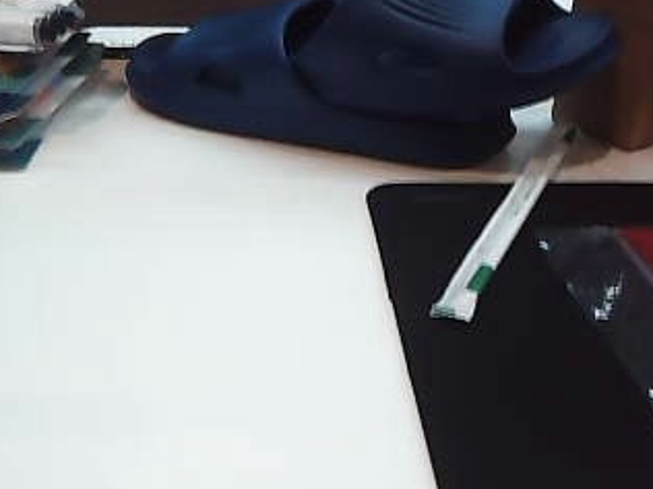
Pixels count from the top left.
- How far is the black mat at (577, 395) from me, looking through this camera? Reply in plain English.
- In this image, the depth of the black mat at (577, 395) is roughly 14.7 inches.
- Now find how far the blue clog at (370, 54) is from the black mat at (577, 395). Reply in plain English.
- The estimated distance from the blue clog at (370, 54) to the black mat at (577, 395) is 10.1 inches.
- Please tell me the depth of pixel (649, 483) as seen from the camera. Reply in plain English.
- The camera's distance to pixel (649, 483) comes out to 13.0 inches.
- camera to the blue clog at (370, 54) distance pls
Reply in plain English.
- Along the camera's viewing axis, the blue clog at (370, 54) is 21.6 inches out.
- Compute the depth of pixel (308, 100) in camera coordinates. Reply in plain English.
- The camera is separated from pixel (308, 100) by 22.6 inches.
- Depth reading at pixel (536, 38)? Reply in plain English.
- The camera depth at pixel (536, 38) is 22.1 inches.
